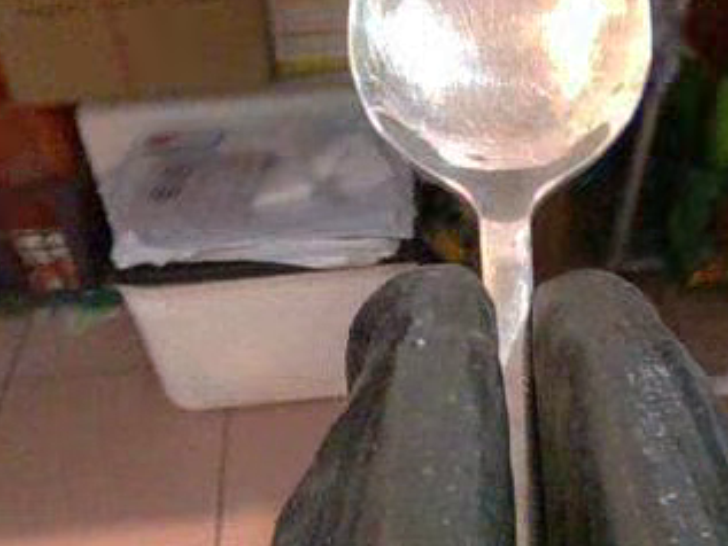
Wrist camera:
**Work out how far the spot at pixel [692, 193] is from the camera's viewpoint. [inches]**
41.4 inches

**Report the depth value at the spot at pixel [556, 8]. [inches]**
4.7 inches

**Tell me the distance from the viewpoint to the spot at pixel [377, 10]. [inches]**
4.9 inches

**Figure out whether the spot at pixel [63, 207] or the spot at pixel [318, 292] is nearer the camera.**
the spot at pixel [318, 292]

**The spot at pixel [483, 12] and the spot at pixel [212, 129]: which is further from the camera?**
the spot at pixel [212, 129]

**I'm wondering how far the spot at pixel [483, 12] is from the spot at pixel [63, 207]. [inches]**
46.1 inches

